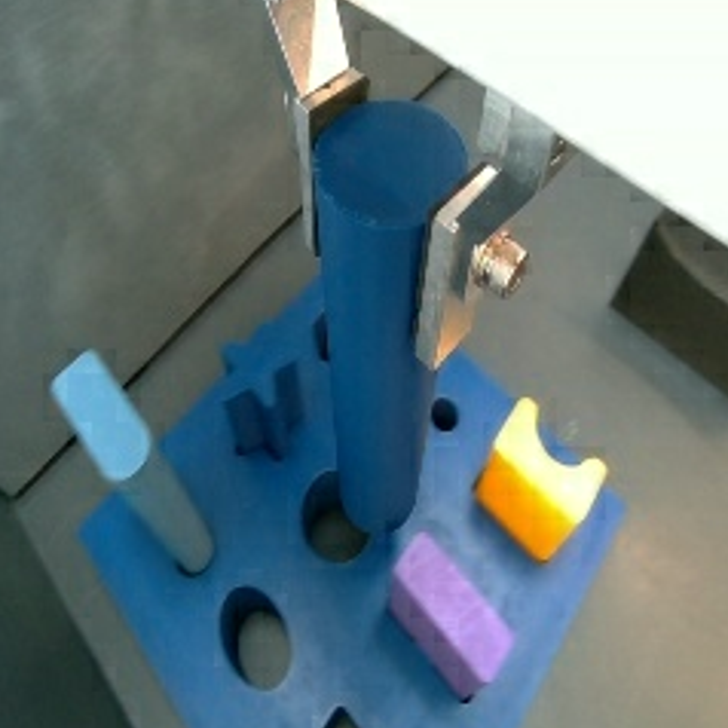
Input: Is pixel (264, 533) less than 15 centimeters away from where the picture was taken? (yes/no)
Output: no
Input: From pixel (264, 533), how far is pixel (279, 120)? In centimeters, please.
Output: Estimated: 28.0 centimeters.
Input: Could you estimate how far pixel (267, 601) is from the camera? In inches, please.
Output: About 10.8 inches.
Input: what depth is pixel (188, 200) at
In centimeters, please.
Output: Its depth is about 38.3 centimeters.
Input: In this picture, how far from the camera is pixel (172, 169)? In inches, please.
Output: Pixel (172, 169) sits about 14.8 inches away.
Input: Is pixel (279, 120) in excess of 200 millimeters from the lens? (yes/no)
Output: yes
